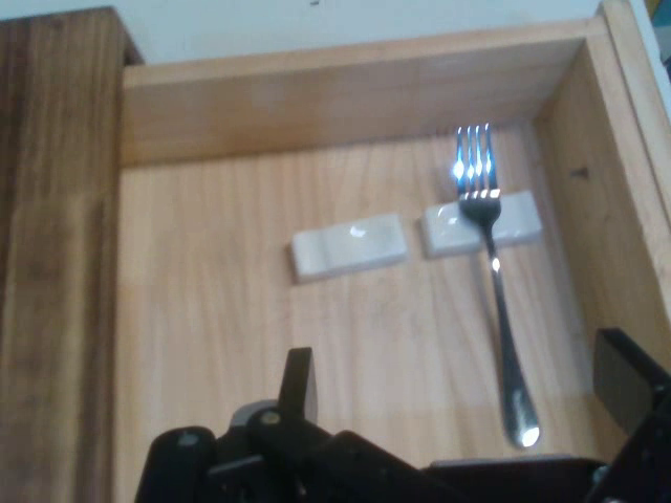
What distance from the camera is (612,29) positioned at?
0.39 m

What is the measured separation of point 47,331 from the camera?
1.008 ft

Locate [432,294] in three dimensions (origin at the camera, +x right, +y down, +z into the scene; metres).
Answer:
(0.064, 0.029, 0.420)

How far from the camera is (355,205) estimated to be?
0.45 m

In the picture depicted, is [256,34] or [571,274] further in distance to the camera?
[256,34]

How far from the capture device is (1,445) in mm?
288

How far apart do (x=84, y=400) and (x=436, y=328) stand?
21.7cm

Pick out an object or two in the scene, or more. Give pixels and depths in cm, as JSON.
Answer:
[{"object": "fork", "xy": [498, 293], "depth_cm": 41.2}]

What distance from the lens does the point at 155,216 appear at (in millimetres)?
450

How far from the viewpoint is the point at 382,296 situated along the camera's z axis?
0.42 m

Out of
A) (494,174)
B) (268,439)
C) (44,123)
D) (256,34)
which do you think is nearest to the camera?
(268,439)

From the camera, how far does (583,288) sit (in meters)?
0.41

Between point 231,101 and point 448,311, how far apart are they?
0.644 ft

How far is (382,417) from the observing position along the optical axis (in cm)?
39.4

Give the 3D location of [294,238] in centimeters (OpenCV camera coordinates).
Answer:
(-2.8, -0.8, 42.2)

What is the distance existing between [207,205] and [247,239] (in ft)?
0.13

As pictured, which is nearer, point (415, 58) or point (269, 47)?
point (415, 58)

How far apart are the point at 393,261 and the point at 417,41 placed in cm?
14.0
